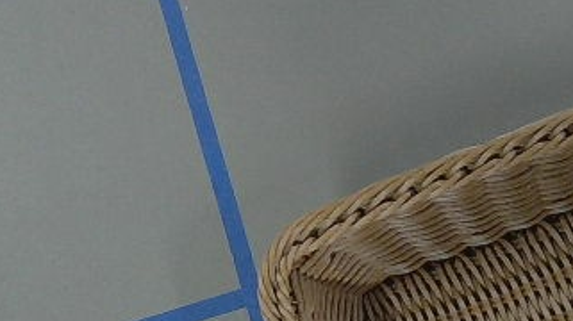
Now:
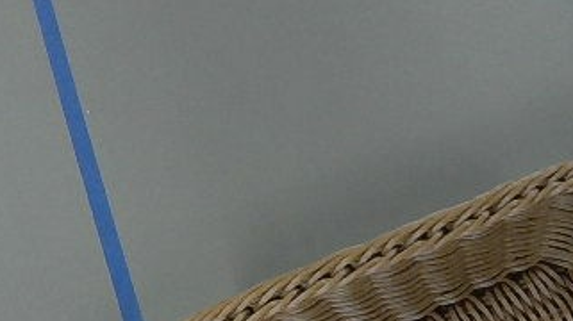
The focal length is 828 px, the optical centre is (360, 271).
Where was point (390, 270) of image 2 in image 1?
[506, 173]
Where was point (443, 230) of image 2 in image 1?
[565, 132]
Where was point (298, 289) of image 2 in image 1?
[412, 191]
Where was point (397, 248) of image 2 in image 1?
[516, 150]
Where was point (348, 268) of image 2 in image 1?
[464, 170]
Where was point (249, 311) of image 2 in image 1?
[360, 212]
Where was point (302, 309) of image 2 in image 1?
[412, 213]
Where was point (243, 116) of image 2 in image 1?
[346, 15]
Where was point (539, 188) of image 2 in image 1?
out of view
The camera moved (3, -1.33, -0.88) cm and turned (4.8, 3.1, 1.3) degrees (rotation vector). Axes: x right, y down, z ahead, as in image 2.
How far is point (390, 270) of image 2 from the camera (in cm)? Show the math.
Same point in image 1: (506, 173)
Lens distortion: small
With the camera's turn undone = (506, 173) rotated by (-4.8, -3.1, -1.3) degrees = (458, 241)
Shift in x = 458 − 390 = 68 px
Pixels from centre = 458 − 360 = 98 px
Depth = (focal length × move right − pixels from centre × move ahead) / shift = (828 × 3 − 98 × (-0.88)) / 68 = (2484 − (-86.24)) / 68 = 2570.24 / 68 = 37.8 cm
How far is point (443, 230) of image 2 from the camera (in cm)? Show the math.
Same point in image 1: (565, 132)
Lens distortion: small
With the camera's turn undone = (565, 132) rotated by (-4.8, -3.1, -1.3) degrees = (514, 200)
Shift in x = 514 − 443 = 71 px
Pixels from centre = 514 − 360 = 154 px
Depth = (focal length × move right − pixels from centre × move ahead) / shift = (828 × 3 − 154 × (-0.88)) / 71 = (2484 − (-135.52)) / 71 = 2619.52 / 71 = 36.9 cm
